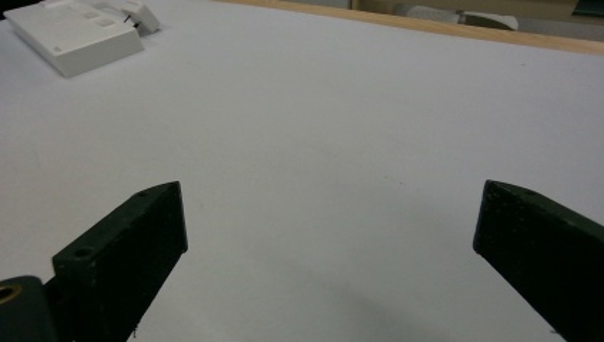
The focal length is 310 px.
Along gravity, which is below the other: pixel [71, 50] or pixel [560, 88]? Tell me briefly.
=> Pixel [560, 88] is lower.
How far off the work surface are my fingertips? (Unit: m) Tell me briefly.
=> The tips are 0.057 m up.
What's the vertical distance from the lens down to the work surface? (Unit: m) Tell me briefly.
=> The camera is at 0.141 m.
